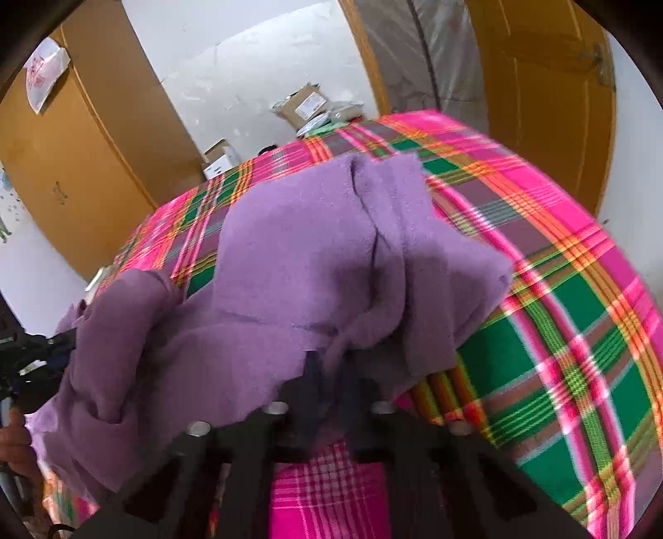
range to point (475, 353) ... 112 mm
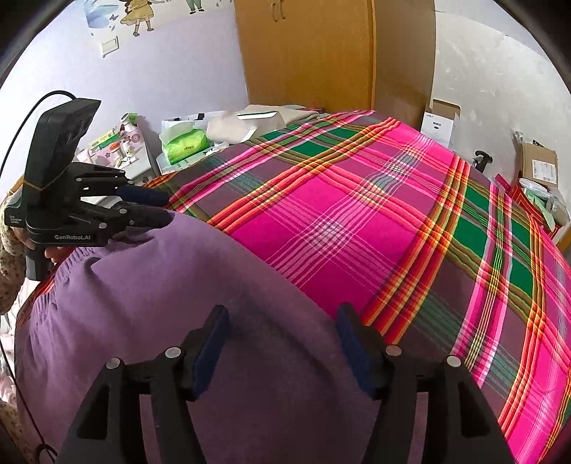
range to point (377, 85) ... 491 mm
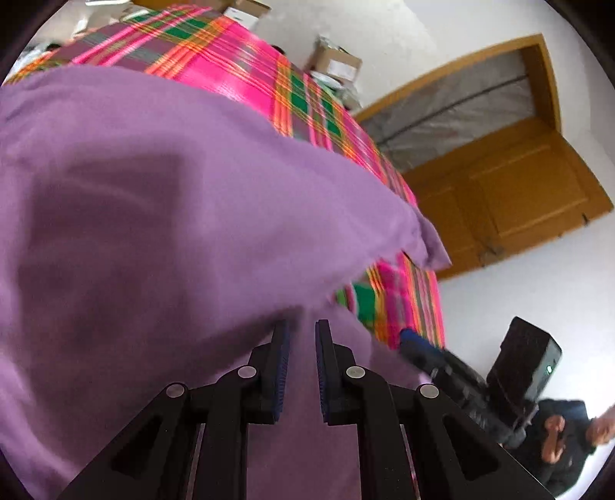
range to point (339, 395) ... 72 mm
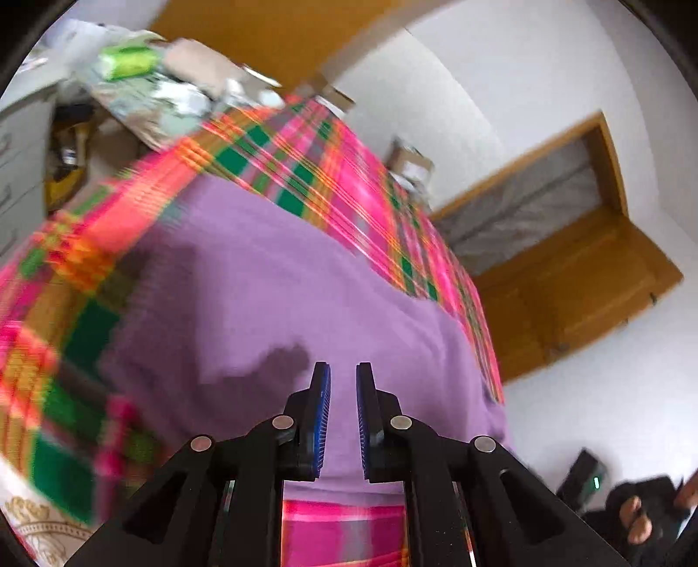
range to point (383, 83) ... 1044 mm
